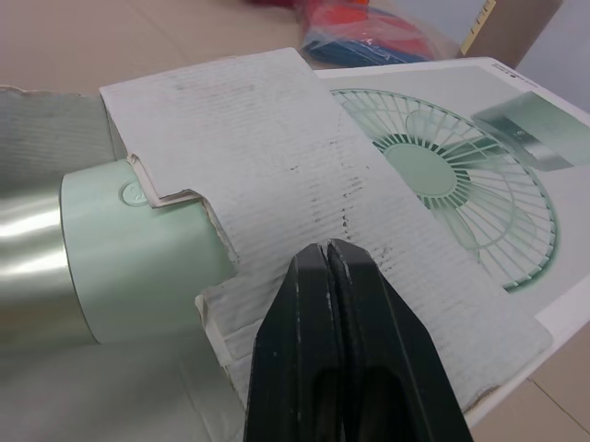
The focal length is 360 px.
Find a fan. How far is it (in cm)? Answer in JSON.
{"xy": [490, 202], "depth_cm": 14.5}
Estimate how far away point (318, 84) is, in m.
0.155
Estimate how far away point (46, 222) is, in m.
0.101
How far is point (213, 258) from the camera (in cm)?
10.6
